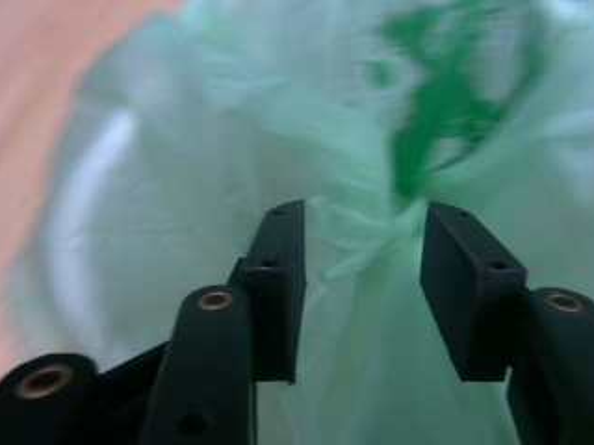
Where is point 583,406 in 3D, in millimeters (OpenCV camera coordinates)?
(36, 23, 47)

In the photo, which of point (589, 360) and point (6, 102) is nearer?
point (589, 360)

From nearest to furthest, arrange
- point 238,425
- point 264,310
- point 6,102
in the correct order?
1. point 238,425
2. point 264,310
3. point 6,102

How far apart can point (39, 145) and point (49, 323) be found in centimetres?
11.3

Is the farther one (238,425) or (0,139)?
(0,139)

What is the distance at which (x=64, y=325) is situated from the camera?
23.6cm

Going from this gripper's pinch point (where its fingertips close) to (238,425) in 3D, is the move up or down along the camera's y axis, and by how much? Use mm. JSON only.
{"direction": "down", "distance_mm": 17}

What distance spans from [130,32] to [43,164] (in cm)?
10.7

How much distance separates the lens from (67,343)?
23.3 cm

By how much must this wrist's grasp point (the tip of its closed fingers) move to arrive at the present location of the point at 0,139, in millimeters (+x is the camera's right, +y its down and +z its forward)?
(-206, -60, 158)

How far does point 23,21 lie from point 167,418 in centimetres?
34.1

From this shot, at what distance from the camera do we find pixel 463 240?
81 mm

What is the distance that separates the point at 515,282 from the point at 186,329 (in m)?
0.058

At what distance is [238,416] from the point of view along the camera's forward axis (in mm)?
50

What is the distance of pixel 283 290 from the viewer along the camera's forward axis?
75mm

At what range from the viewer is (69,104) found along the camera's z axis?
0.274 meters

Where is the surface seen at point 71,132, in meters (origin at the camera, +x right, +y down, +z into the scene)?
(-0.141, -0.057, 0.264)

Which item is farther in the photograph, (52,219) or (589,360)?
(52,219)

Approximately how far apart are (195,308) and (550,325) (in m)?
0.058

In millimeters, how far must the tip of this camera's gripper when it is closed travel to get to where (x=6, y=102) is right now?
278

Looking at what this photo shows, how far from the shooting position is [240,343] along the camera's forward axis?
0.062m

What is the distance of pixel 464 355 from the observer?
0.075 m

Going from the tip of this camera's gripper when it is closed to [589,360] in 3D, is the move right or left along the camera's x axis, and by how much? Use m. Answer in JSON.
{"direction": "right", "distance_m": 0.023}

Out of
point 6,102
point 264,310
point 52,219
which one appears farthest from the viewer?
point 6,102

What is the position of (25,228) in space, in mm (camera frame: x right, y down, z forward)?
(-163, 4, 254)

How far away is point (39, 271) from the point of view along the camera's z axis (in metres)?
0.245

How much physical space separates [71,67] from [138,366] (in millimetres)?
281
